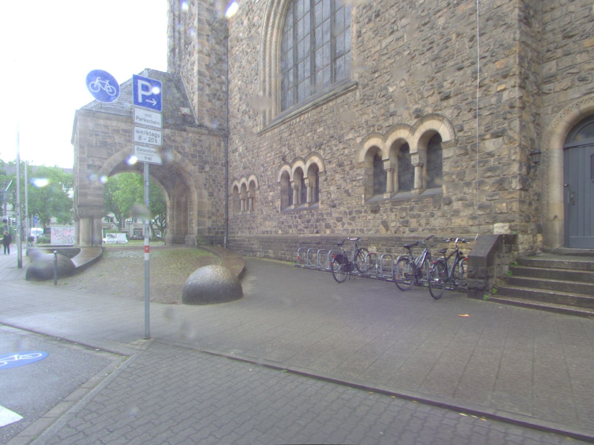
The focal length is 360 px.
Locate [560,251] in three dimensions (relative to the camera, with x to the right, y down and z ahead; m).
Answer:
(5.70, 0.61, 7.60)

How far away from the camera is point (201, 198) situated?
20193 millimetres

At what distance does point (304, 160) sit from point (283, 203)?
244 centimetres

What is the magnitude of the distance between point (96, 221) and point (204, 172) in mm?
5697

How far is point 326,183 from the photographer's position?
1308 centimetres

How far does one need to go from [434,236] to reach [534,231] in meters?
2.10

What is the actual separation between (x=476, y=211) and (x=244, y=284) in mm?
6020

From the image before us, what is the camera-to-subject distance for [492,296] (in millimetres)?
6652

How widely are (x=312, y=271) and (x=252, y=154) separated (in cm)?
840

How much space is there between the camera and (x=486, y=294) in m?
6.63

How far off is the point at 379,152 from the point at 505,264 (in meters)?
5.51

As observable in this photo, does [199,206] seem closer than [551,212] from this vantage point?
No

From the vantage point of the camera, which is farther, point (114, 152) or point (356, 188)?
point (114, 152)

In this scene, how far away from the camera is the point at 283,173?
15785 mm

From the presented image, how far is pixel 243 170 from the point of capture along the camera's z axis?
1921 cm

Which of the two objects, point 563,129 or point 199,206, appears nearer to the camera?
point 563,129

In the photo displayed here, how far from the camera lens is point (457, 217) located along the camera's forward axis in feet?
28.2

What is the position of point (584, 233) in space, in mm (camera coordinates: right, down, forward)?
(6113, 224, 7456)

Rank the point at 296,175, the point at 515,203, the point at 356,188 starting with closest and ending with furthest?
the point at 515,203, the point at 356,188, the point at 296,175

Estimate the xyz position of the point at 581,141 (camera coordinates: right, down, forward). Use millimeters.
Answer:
(6097, -1669, 7562)

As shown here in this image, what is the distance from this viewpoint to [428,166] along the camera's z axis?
9.78m

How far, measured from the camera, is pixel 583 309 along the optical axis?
18.1 feet

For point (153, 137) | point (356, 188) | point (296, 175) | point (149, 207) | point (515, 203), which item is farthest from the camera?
point (149, 207)
